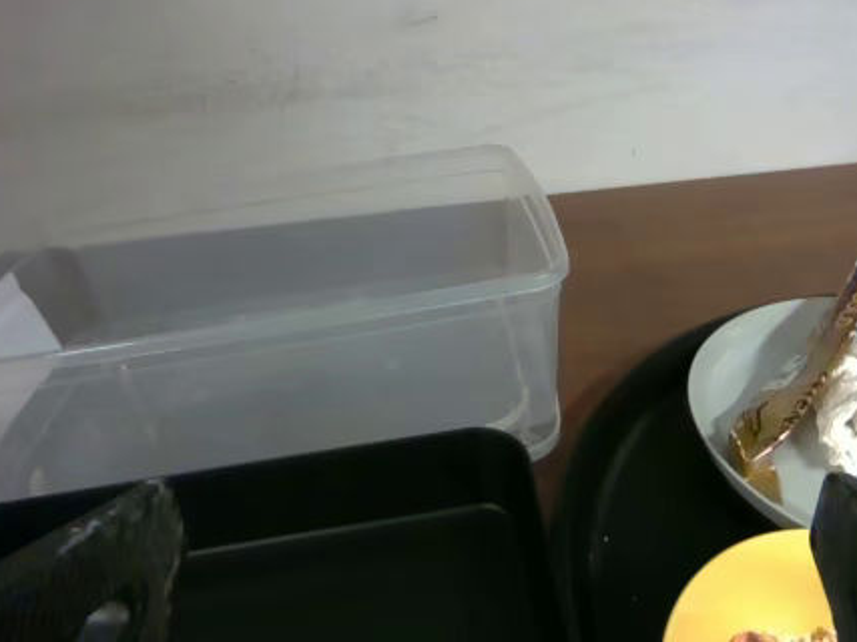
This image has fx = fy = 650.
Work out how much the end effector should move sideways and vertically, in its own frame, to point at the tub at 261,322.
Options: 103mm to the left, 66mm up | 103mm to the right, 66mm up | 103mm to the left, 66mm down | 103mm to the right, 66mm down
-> 103mm to the left, 66mm down
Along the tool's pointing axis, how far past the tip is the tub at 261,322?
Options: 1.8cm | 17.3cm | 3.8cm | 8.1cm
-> 17.3cm
